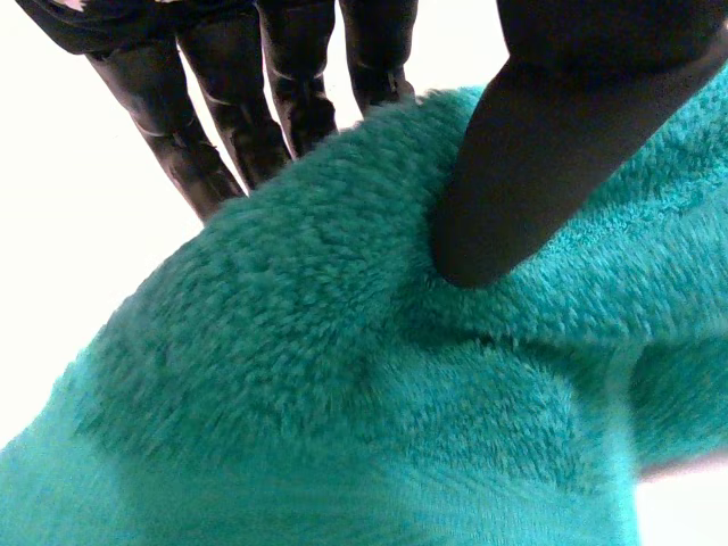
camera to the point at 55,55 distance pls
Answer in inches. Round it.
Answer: 18 in
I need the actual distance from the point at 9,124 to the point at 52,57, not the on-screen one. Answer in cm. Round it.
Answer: 8 cm
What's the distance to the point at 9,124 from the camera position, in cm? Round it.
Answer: 47 cm
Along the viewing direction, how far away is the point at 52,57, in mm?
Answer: 468 mm
